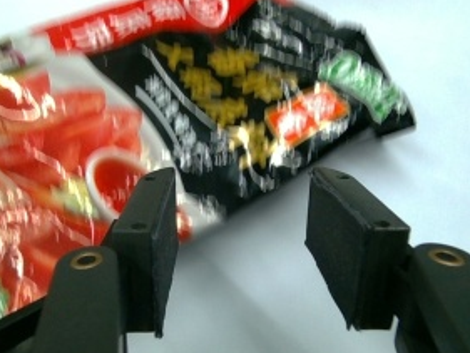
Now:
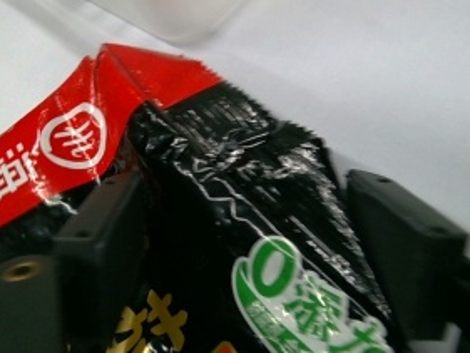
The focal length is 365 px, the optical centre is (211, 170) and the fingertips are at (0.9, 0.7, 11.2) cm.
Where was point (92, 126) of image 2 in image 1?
[218, 4]
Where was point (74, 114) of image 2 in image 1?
out of view
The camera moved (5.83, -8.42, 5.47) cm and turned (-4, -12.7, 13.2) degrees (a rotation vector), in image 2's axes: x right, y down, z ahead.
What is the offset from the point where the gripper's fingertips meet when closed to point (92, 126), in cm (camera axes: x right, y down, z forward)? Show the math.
In image 1: (218, 4)
Lens distortion: small
With the camera's turn undone = (218, 4) rotated by (4, 12.7, -13.2) degrees = (258, -38)
Shift in x = 258 - 92 = 166 px
Pixels from centre = 258 - 211 = 47 px
Depth = (focal length * move right - pixels from centre * move ahead) / shift = (365 * 5.83 - 47 * 5.47) / 166 = (2127.95 - 257.09) / 166 = 1870.86 / 166 = 11.3 cm
Right of the camera = (x - centre x) * depth / focal length = (92 - 211) * 11.3 / 365 = -3.7 cm
Down from the camera = (y - centre y) * depth / focal length = (126 - 170) * 11.3 / 365 = -1.4 cm
Offset = (right, down, depth) - fingertips = (-3.7, -1.4, 11.3) - (0.9, 0.7, 11.2) = (-4.6, -2.1, 0.1) cm
Is that point where the fingertips would close? no
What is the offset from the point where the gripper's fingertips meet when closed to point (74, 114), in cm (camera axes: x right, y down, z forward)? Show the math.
In image 1: out of view, so can't triangulate
Depth ≈ 11.0 cm
Right of the camera = (x - centre x) * depth / focal length = (74 - 211) * 11.0 / 365 = -4.1 cm
Down from the camera = (y - centre y) * depth / focal length = (114 - 170) * 11.0 / 365 = -1.7 cm
Offset = (right, down, depth) - fingertips = (-4.1, -1.7, 11.0) - (0.9, 0.7, 11.2) = (-5.0, -2.4, -0.2) cm
Is that point where the fingertips would close? no
